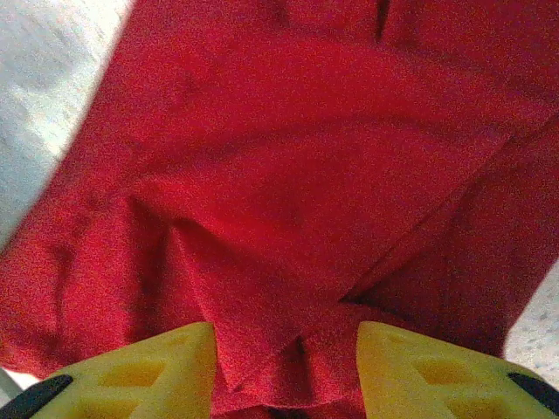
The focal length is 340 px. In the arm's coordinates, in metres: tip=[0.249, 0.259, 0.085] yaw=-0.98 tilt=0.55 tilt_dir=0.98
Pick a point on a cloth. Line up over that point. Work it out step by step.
Cloth: at (288, 172)
Where the gripper would land: (308, 307)
Offset right in the picture ≈ -0.008 m
Offset up in the picture ≈ 0.053 m
Picture right, in the arm's axes = (cos(yaw), sin(yaw)) = (cos(-0.98), sin(-0.98)) = (0.557, -0.830)
Picture up, in the arm's axes = (-sin(yaw), cos(yaw)) = (0.830, 0.557)
Move = offset right × picture right + offset up × picture up = -0.008 × (0.557, -0.830) + 0.053 × (0.830, 0.557) = (0.040, 0.036) m
Goal = tip + move = (0.249, 0.259) + (0.040, 0.036) = (0.289, 0.295) m
Length of the move = √(0.040² + 0.036²) = 0.054 m
Lined up to begin with (within 0.02 m)? 0.054 ≥ 0.02, so no
